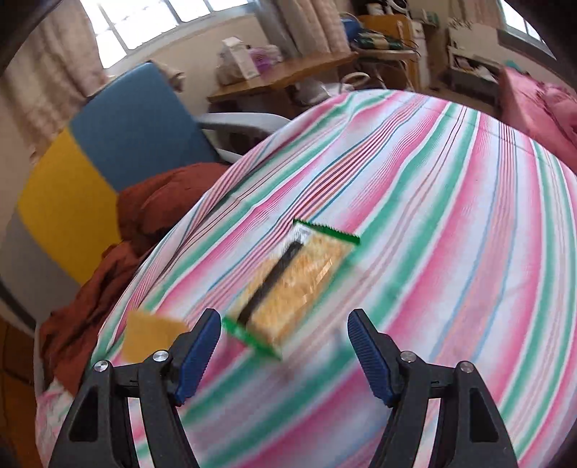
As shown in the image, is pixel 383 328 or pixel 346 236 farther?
pixel 346 236

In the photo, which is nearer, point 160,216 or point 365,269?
point 365,269

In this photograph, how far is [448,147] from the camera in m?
0.20

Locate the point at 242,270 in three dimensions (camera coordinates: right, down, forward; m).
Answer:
(-0.038, 0.018, 0.203)

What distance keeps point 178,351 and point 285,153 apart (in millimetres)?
275

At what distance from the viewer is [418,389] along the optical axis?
5.2 cm

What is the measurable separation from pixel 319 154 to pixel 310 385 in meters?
0.25

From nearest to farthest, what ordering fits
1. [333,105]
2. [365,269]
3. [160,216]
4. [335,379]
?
1. [335,379]
2. [365,269]
3. [333,105]
4. [160,216]

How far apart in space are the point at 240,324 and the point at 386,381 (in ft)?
0.39

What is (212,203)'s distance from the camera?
0.851 feet

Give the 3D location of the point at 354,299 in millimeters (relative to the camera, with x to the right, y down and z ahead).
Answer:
(51, 35, 152)

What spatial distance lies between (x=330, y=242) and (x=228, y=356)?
4.78 inches

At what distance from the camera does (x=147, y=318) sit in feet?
0.54

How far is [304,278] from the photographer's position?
0.15m

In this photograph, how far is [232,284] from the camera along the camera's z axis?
19.8 cm

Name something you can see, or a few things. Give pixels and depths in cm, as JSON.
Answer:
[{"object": "yellow sponge block", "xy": [149, 336], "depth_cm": 15.5}, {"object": "flat rectangular snack packet", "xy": [292, 284], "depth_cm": 15.6}]

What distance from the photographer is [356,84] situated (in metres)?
0.64

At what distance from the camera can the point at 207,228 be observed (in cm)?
25.1
